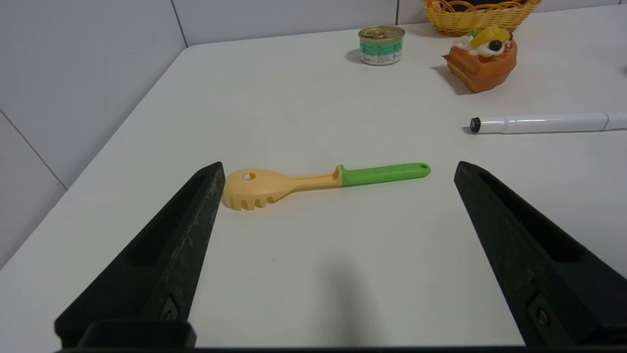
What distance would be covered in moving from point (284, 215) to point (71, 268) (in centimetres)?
16.6

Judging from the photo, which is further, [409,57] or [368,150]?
[409,57]

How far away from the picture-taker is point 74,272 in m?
0.235

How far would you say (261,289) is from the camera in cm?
21.2

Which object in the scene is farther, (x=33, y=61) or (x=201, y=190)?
(x=33, y=61)

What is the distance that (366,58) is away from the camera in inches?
18.27

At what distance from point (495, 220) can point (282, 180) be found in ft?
0.630

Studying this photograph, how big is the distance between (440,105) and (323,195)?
0.644 feet

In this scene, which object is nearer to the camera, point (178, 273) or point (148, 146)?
point (178, 273)

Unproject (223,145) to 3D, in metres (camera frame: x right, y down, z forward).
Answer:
(-0.098, -0.036, 0.345)

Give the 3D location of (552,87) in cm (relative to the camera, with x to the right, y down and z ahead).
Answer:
(29.1, -11.1, 38.0)

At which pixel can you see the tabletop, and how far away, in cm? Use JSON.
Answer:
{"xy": [274, 294], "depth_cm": 20.8}

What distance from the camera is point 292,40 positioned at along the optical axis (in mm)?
568

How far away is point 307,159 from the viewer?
1.030 feet

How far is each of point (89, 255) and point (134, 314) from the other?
23.6 cm

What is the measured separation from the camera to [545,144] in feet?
0.982

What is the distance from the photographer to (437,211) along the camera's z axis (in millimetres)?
248

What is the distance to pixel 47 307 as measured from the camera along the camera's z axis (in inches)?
8.48
